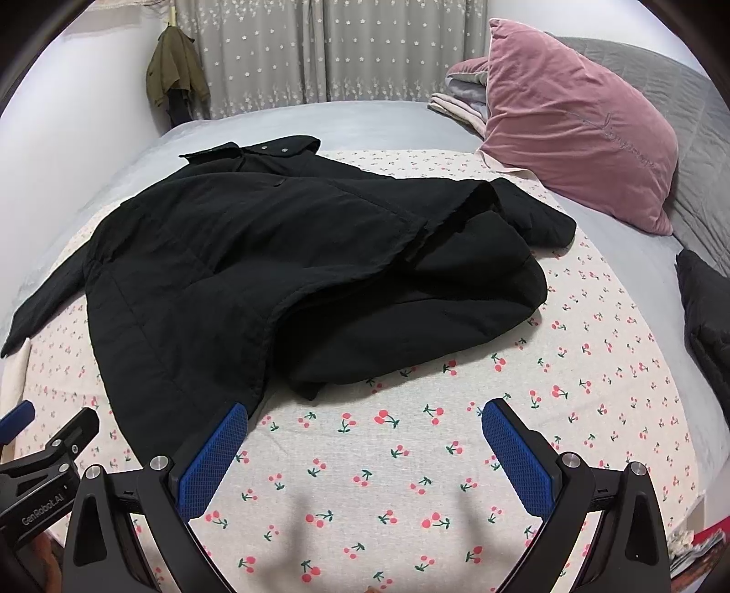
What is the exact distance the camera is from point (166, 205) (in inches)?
12.02

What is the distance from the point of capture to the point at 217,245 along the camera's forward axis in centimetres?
26.2

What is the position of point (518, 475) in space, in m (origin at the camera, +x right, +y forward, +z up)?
(0.053, 0.074, -0.054)

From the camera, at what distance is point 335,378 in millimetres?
207

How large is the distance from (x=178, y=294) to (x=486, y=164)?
61.6cm

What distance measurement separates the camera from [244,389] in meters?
0.202

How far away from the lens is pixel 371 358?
21.1 cm

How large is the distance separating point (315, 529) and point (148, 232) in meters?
0.417

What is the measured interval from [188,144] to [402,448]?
1.188 metres

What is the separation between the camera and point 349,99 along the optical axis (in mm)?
1774

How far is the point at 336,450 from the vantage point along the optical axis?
0.189m

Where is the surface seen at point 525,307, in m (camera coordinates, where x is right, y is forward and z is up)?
(0.152, 0.234, 0.010)

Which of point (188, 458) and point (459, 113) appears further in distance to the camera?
point (459, 113)

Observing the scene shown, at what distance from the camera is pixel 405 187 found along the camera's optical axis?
0.252 m

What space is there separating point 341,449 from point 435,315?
0.422 feet

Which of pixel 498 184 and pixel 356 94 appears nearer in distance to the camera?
pixel 498 184

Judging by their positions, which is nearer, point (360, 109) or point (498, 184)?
point (498, 184)

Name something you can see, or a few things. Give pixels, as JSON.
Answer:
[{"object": "green jacket", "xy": [175, 68]}, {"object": "pink pillow", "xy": [580, 127]}]
